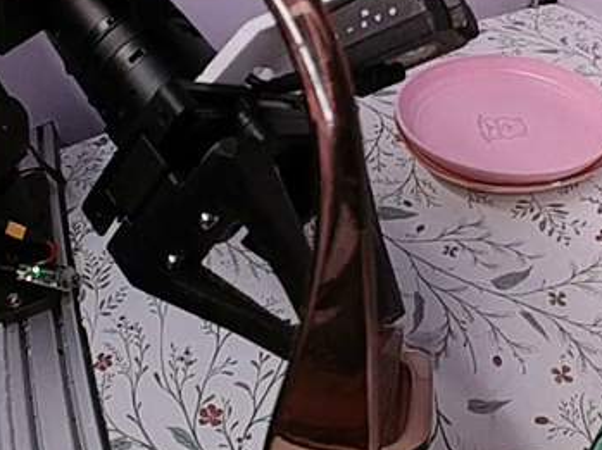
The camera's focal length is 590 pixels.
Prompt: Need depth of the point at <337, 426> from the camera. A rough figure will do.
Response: The distance between the lens and the point at <337, 426> is 7 centimeters.

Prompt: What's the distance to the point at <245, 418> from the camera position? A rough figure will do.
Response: The camera depth at the point at <245, 418> is 34 centimeters.

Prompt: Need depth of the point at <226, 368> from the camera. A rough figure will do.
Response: The estimated depth of the point at <226, 368> from the camera is 37 centimeters.

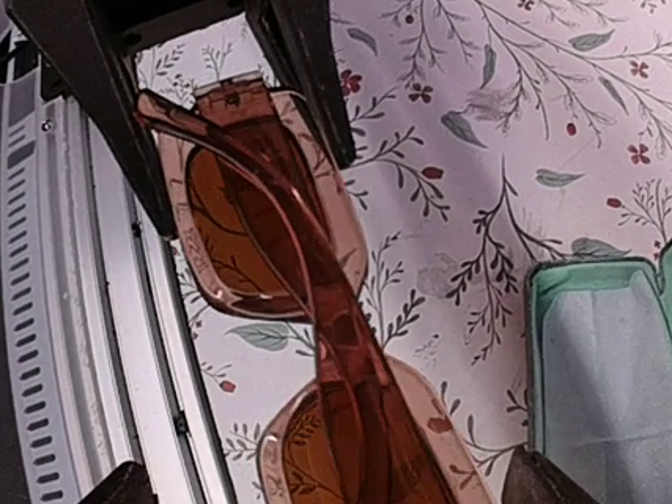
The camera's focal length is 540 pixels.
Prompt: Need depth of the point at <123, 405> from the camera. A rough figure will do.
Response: The distance between the lens and the point at <123, 405> is 28 centimeters.

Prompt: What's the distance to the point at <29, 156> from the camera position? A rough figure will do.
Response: The camera depth at the point at <29, 156> is 35 centimeters.

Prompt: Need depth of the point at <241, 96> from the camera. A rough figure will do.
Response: The estimated depth of the point at <241, 96> from the camera is 13 centimeters.

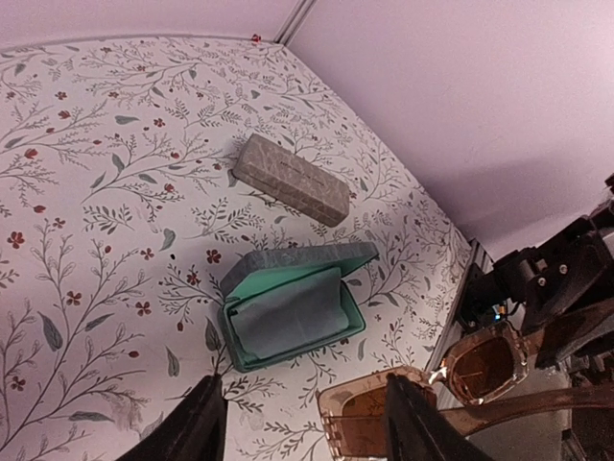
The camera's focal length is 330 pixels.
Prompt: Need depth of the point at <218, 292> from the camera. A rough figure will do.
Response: The distance between the lens and the point at <218, 292> is 30 centimeters.

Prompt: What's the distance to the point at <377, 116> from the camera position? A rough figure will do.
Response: The camera depth at the point at <377, 116> is 76 centimeters.

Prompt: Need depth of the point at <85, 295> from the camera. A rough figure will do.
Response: The estimated depth of the point at <85, 295> from the camera is 23 centimeters.

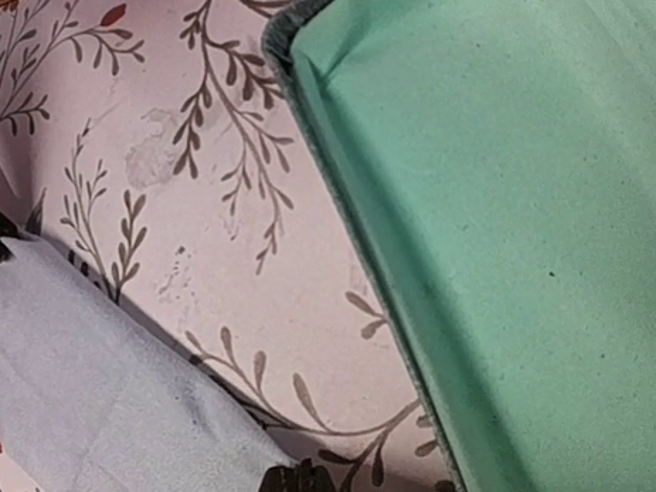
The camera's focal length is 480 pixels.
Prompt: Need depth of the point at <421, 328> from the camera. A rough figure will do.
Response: The distance between the lens and the point at <421, 328> is 9 centimeters.

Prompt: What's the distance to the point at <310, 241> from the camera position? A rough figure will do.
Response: The camera depth at the point at <310, 241> is 10 centimeters.

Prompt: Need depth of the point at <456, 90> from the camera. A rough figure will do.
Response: The estimated depth of the point at <456, 90> from the camera is 10 centimeters.

